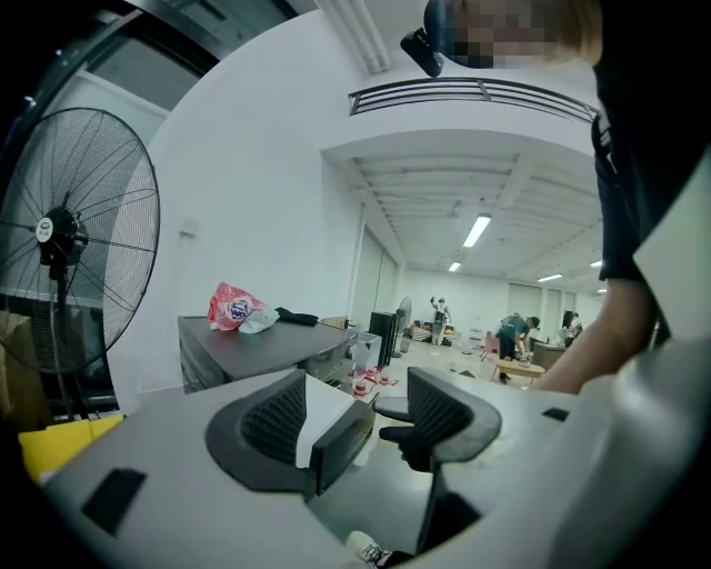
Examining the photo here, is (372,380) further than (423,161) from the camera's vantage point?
No

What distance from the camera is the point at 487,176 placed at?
1.544 metres

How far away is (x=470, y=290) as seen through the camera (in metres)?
4.740

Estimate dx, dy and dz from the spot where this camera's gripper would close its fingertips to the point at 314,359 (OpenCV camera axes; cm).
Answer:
(-13.1, 16.2, 34.6)

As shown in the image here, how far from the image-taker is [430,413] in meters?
0.079

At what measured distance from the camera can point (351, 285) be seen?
242.6 centimetres

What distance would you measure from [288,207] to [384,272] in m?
3.595

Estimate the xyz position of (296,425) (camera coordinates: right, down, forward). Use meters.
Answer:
(-0.039, 0.089, 0.085)

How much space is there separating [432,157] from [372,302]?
308.2 cm

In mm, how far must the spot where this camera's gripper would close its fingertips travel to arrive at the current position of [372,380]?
1007

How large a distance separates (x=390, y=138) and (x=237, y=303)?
171.5cm

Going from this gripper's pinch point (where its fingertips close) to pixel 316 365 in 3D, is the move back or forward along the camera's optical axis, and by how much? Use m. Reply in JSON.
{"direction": "forward", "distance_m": 0.349}

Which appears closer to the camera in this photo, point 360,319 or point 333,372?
point 333,372

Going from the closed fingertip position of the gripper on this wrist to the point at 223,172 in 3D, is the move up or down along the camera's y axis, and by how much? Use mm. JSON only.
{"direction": "up", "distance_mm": 717}

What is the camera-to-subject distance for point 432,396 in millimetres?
79

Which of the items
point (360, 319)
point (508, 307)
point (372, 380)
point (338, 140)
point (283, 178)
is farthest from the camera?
point (508, 307)

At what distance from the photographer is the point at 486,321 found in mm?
4414

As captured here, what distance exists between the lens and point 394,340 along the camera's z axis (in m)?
3.133

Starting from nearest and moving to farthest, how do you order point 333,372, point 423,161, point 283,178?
point 333,372 → point 283,178 → point 423,161

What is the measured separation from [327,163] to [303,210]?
69.4 centimetres

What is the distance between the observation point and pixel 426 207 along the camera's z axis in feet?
8.575

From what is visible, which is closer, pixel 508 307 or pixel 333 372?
pixel 333 372

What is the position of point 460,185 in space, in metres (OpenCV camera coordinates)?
(1.412, -1.383, 1.869)

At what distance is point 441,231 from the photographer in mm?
3319

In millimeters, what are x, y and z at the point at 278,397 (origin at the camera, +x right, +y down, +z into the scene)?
(-41, 58, 73)

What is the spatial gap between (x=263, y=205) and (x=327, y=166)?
990 millimetres

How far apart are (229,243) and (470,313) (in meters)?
5.829
